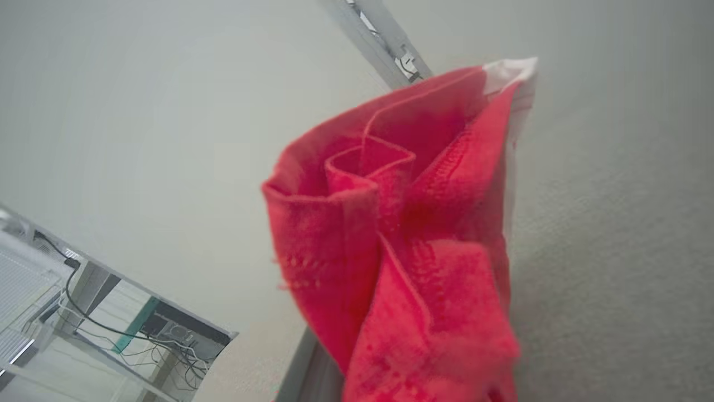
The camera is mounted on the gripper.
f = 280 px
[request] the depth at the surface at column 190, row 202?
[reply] About 720 millimetres.
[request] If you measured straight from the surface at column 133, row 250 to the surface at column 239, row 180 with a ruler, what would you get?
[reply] About 478 millimetres.
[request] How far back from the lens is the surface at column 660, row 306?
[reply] About 121 millimetres.
